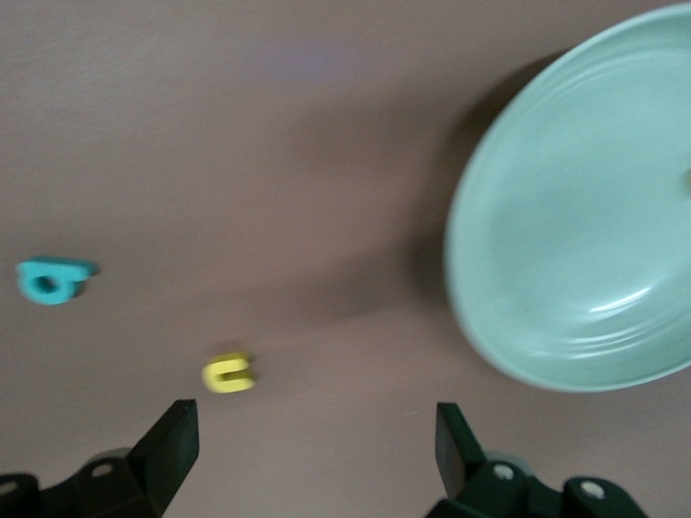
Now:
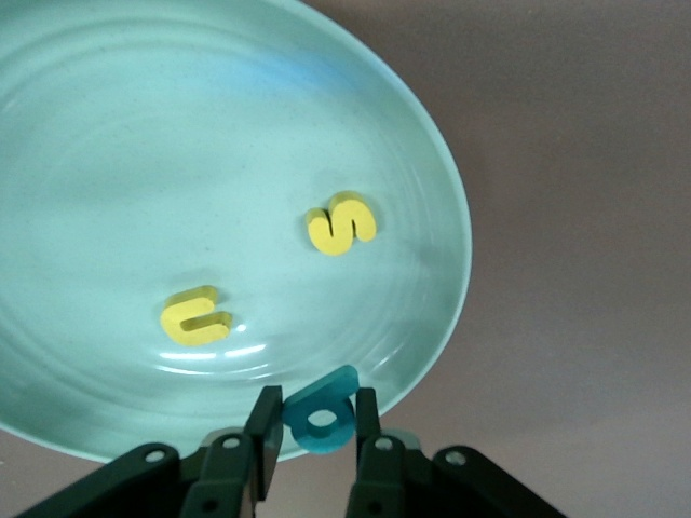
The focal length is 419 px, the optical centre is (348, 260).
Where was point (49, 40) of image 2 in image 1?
[581, 70]
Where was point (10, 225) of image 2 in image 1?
[505, 199]
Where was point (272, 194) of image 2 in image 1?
[674, 156]
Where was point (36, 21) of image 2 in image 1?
[586, 58]
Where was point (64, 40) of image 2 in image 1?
[588, 68]
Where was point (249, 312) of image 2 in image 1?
[636, 253]
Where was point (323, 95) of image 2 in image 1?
out of view
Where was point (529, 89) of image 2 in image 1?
out of view
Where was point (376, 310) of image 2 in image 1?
out of view
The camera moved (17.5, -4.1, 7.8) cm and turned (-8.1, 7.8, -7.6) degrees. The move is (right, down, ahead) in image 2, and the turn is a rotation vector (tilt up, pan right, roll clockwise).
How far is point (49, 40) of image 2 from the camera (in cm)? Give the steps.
In image 1: (581, 70)
Lens distortion: small
Corrected for the turn = (581, 70) rotated by (8.1, -7.8, 7.6) degrees = (551, 40)
Disparity in x = 551 - 49 = 502 px
Pixels from centre = 551 - 348 = 203 px
Depth = (focal length * move right - pixels from centre * move ahead) / disparity = (419 * 17.5 - 203 * 7.8) / 502 = (7332.5 - 1583.4) / 502 = 5749.1 / 502 = 11.5 cm
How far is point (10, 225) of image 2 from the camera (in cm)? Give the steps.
In image 1: (505, 199)
Lens distortion: small
Corrected for the turn = (505, 199) rotated by (8.1, -7.8, 7.6) degrees = (456, 158)
Disparity in x = 456 - 10 = 446 px
Pixels from centre = 456 - 348 = 108 px
Depth = (focal length * move right - pixels from centre * move ahead) / disparity = (419 * 17.5 - 108 * 7.8) / 446 = (7332.5 - 842.4) / 446 = 6490.1 / 446 = 14.6 cm
